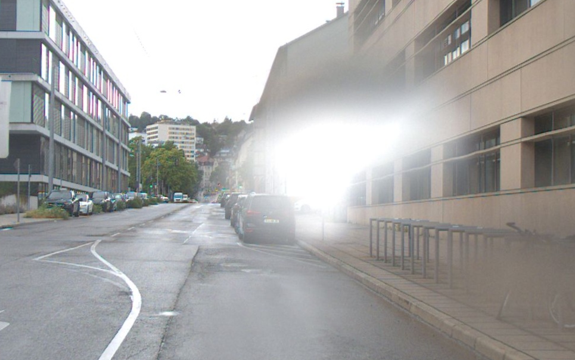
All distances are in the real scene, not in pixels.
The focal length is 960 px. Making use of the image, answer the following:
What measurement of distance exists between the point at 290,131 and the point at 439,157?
43.9 metres

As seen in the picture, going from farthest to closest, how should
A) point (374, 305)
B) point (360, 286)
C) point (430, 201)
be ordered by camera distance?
1. point (430, 201)
2. point (360, 286)
3. point (374, 305)

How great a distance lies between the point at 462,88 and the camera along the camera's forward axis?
30.5 metres

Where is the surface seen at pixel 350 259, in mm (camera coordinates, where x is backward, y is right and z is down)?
(-21812, 1422, 1713)

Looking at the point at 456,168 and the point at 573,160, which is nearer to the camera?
the point at 573,160

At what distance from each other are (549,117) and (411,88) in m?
14.3

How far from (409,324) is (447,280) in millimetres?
4787

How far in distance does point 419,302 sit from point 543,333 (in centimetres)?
327

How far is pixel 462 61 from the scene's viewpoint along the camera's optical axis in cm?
3053

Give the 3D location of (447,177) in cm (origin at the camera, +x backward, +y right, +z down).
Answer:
(-3274, 537, -7)

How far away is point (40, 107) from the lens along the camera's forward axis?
75305mm

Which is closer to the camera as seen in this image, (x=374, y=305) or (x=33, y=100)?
(x=374, y=305)

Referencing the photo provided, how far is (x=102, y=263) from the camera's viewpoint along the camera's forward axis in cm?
2053

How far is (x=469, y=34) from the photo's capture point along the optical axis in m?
31.7

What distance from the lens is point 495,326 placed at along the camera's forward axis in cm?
1077

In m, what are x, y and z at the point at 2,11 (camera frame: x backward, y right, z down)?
(-76.04, -22.81, -12.79)

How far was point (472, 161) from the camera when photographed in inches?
1285

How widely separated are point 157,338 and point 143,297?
4060 mm

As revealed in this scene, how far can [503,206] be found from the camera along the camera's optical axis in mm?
26000

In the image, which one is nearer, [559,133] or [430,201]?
[559,133]

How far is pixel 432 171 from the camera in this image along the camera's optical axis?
113 feet

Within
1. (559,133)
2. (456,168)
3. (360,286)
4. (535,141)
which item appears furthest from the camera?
(456,168)

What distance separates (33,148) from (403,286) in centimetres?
6429
